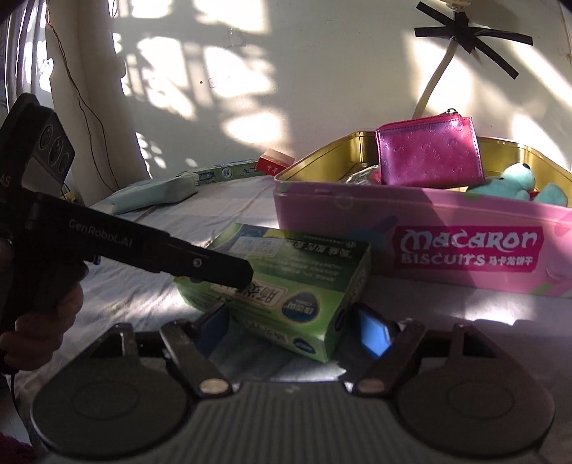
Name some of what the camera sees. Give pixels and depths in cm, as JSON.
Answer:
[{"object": "tin", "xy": [446, 246], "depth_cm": 15.7}, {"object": "pale green pouch", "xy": [157, 190], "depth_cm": 42.9}]

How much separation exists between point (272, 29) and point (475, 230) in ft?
1.639

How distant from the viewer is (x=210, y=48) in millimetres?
445

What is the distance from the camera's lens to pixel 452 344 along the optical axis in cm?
6.9

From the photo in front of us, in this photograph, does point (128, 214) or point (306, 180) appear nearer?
point (306, 180)

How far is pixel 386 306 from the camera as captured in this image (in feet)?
0.556

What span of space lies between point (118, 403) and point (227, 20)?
625 mm

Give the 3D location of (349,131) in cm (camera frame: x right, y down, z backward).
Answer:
(10.6, -21.5, -46.3)

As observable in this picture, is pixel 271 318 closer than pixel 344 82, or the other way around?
pixel 271 318

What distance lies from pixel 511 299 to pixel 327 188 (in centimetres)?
16.0

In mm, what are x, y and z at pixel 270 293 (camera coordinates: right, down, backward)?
(-12, 25, -138)

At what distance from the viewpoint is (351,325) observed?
14.2cm

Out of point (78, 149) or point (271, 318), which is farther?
point (78, 149)

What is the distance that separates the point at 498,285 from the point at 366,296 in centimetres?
10.3

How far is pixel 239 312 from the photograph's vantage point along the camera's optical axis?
0.457ft

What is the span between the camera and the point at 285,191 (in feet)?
0.648

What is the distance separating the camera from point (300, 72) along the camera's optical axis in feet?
1.402

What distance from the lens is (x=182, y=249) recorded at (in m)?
0.123
